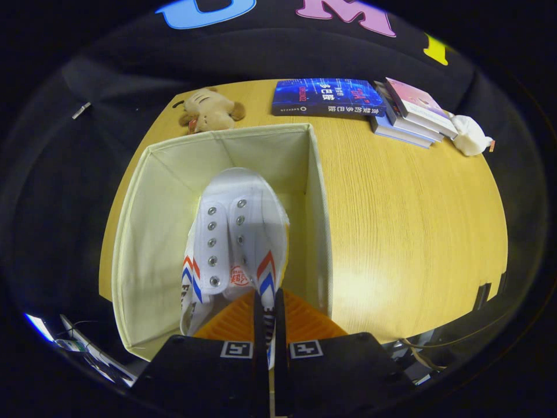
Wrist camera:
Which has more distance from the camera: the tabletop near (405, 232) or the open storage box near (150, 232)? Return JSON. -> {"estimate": "tabletop"}
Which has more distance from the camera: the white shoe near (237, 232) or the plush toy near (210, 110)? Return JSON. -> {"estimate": "plush toy"}
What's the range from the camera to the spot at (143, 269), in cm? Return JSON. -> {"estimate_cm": 16.7}
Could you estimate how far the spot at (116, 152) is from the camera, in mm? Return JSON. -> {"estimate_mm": 626}
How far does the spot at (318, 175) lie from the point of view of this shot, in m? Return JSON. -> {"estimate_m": 0.159}
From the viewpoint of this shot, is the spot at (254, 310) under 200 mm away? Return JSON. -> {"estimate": true}
